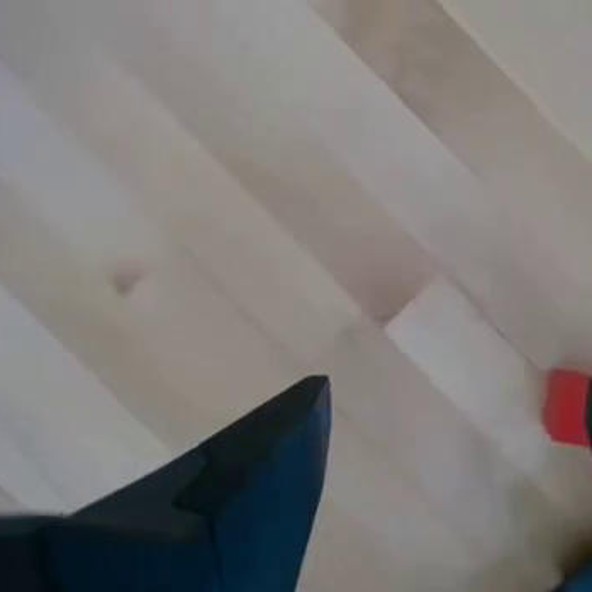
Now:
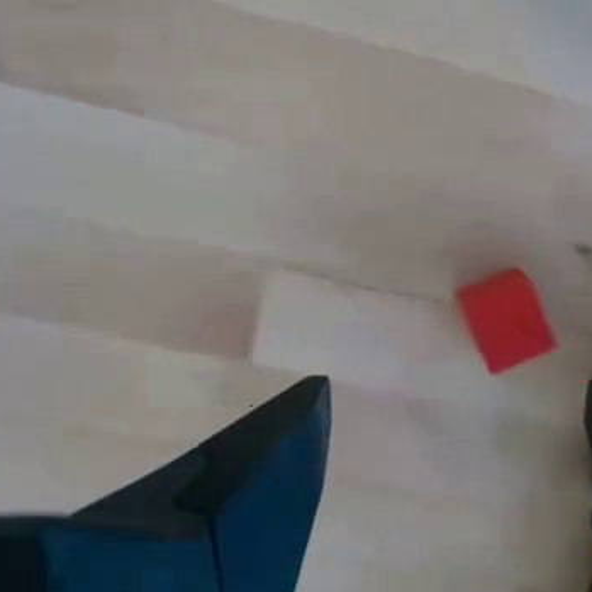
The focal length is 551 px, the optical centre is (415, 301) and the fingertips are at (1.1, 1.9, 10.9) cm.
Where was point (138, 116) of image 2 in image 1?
[423, 124]
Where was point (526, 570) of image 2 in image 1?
out of view
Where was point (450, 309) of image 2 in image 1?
[539, 378]
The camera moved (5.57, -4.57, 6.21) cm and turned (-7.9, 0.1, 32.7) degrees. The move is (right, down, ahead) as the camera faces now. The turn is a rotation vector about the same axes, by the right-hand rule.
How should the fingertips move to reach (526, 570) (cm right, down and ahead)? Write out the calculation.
In image 1: out of view, so can't triangulate
Estimated depth ≈ 29.2 cm
Right of the camera = (x - centre x) × depth / focal length = (526 - 415) × 29.2 / 551 = 5.9 cm
Down from the camera = (y - centre y) × depth / focal length = (570 - 301) × 29.2 / 551 = 14.3 cm
Offset = (right, down, depth) - fingertips = (5.9, 14.3, 29.2) - (1.1, 1.9, 10.9) = (4.8, 12.4, 18.3) cm
Would closing now pinch that exact spot? no
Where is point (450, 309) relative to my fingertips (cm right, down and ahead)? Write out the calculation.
In image 1: (539, 378)
Lens distortion: small
Corrected for the turn = (539, 378) rotated by (7.9, -0.1, -32.7) degrees = (539, 227)
Disparity in x = 539 - 450 = 89 px
Pixels from centre = 539 - 415 = 124 px
Depth = (focal length × move right - pixels from centre × move ahead) / disparity = (551 × 5.57 - 124 × 6.21) / 89 = (3069.07 - 770.04) / 89 = 2299.03 / 89 = 25.8 cm
Right of the camera = (x - centre x) × depth / focal length = (450 - 415) × 25.8 / 551 = 1.6 cm
Down from the camera = (y - centre y) × depth / focal length = (309 - 301) × 25.8 / 551 = 0.4 cm
Offset = (right, down, depth) - fingertips = (1.6, 0.4, 25.8) - (1.1, 1.9, 10.9) = (0.5, -1.5, 14.9) cm
Would closing now pinch that exact spot? no
